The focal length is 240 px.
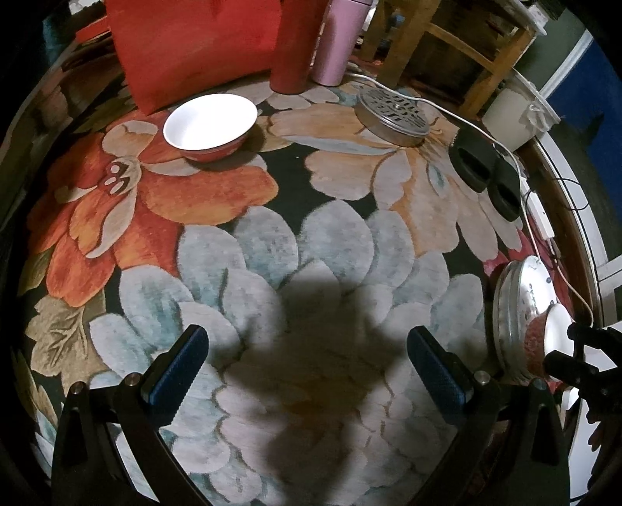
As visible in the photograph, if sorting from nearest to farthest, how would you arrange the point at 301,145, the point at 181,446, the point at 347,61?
the point at 181,446 < the point at 301,145 < the point at 347,61

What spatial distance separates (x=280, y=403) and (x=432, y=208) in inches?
11.97

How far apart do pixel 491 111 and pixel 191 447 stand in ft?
3.280

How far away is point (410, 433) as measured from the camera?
0.187 metres

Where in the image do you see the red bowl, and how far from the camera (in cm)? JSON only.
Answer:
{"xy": [210, 127], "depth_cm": 24.6}

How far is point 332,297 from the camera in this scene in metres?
0.226

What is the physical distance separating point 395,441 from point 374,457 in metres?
0.028

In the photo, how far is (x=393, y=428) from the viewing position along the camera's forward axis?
187 mm

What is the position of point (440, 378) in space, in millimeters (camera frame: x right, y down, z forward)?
(50, 45, 73)

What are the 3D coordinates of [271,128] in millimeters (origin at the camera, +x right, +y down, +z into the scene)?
(-53, -180, 292)

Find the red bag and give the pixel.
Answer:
(194, 43)

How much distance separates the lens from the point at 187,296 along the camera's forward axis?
0.195 meters

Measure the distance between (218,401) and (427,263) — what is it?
0.268 metres

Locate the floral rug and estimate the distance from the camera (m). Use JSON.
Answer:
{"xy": [311, 241], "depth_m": 0.242}

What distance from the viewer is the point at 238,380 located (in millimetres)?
180

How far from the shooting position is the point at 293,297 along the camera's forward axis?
0.715 feet

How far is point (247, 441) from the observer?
15.9 cm

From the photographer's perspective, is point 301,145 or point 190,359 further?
point 301,145

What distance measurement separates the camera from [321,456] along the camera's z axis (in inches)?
6.48

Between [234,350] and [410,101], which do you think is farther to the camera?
[410,101]
